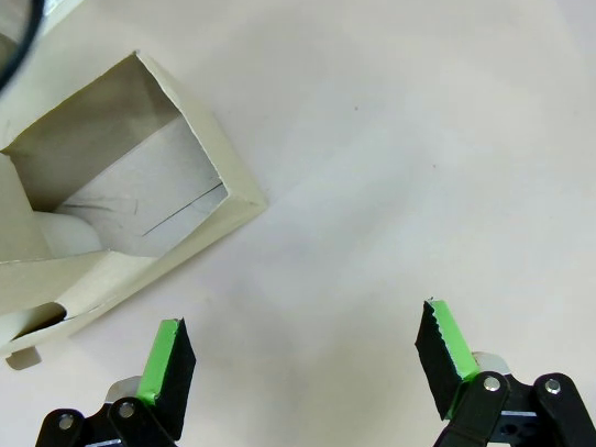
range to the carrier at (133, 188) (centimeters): 25
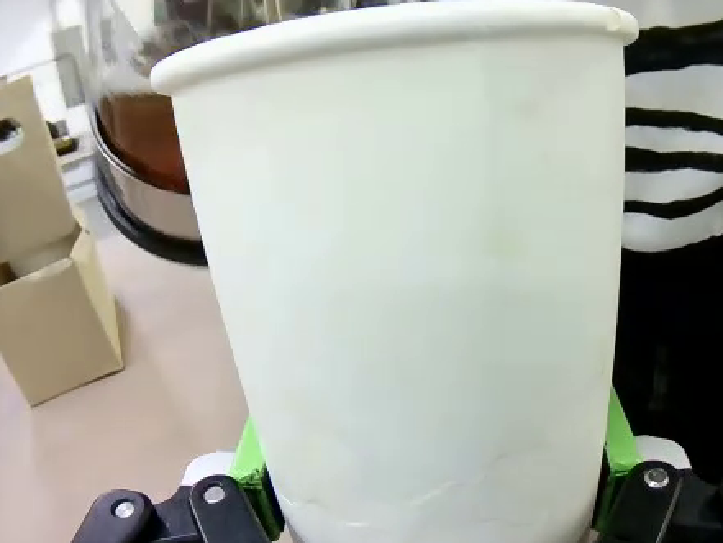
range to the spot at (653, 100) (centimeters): 21
